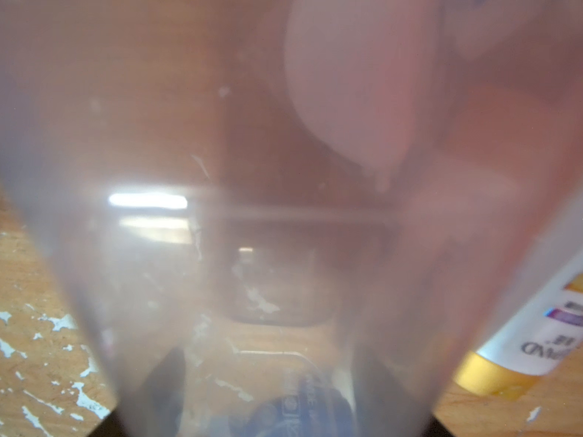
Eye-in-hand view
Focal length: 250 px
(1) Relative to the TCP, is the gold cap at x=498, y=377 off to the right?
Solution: yes
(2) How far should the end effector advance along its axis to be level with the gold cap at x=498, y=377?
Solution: Roughly 18 millimetres ahead of the tips.
